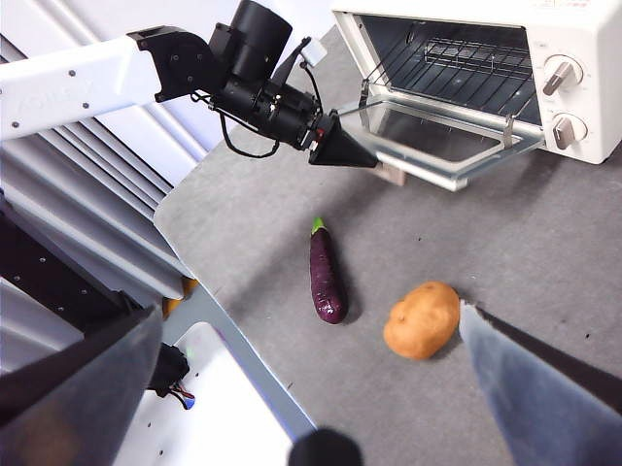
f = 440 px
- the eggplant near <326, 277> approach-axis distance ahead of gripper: 38.9 cm.
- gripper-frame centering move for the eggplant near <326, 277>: Right 1.0 cm / down 18.7 cm.
